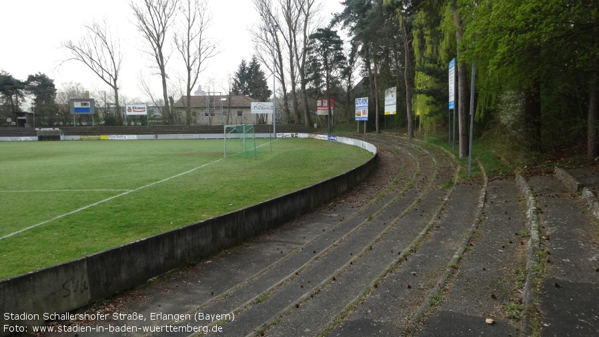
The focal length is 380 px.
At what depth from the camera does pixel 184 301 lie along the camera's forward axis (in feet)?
19.9

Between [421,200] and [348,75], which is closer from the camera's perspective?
[421,200]

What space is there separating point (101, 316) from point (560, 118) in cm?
1742

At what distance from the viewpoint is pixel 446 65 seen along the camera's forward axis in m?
23.8

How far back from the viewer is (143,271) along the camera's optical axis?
6645 mm

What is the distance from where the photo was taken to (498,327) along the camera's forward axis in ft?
13.5

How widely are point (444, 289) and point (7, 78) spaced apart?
289ft

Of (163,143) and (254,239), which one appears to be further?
(163,143)

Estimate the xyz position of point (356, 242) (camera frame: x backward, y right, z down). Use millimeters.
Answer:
(-8336, 1267, 1645)

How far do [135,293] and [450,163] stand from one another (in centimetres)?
1667

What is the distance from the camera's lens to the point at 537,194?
9.73 metres

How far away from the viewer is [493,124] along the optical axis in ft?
73.9

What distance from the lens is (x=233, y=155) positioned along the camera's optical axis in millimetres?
28703

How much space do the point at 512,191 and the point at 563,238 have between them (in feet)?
16.2

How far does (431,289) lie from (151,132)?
202 ft

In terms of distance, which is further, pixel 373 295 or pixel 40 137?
pixel 40 137

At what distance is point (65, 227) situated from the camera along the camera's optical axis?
31.6 ft

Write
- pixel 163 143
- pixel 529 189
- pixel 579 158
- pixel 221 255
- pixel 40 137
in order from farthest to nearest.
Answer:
pixel 40 137 > pixel 163 143 > pixel 579 158 > pixel 529 189 > pixel 221 255

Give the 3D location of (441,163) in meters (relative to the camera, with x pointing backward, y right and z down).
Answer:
(-19.50, 7.37, -0.24)

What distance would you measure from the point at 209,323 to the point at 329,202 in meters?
8.64

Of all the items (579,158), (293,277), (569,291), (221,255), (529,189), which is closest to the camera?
(569,291)

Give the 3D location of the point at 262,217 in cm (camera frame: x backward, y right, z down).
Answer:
(-973, -96, 128)

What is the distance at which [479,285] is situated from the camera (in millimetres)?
5281
